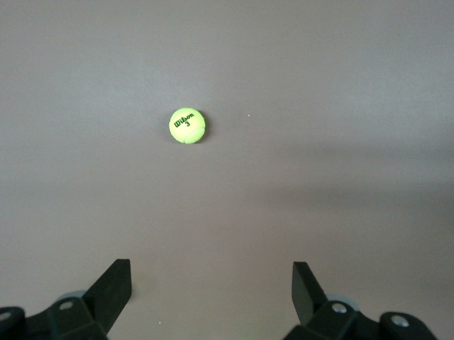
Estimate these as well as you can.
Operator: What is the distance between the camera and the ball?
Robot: 511 millimetres
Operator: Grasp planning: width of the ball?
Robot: 69 millimetres
